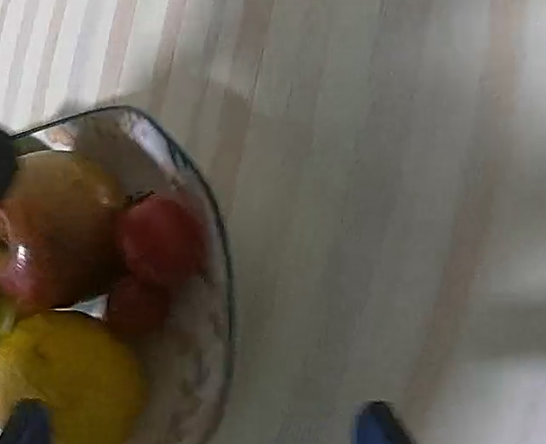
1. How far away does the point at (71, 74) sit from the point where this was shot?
~10.1 in
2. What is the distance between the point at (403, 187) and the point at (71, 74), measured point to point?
~7.4 in
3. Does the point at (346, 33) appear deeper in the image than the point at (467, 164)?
yes
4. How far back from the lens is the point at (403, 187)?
~6.3 in
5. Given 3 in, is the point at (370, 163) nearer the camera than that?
no
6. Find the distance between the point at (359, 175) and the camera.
~6.6 in
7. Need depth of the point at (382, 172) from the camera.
~6.4 in
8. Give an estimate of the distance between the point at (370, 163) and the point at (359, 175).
~0.2 in
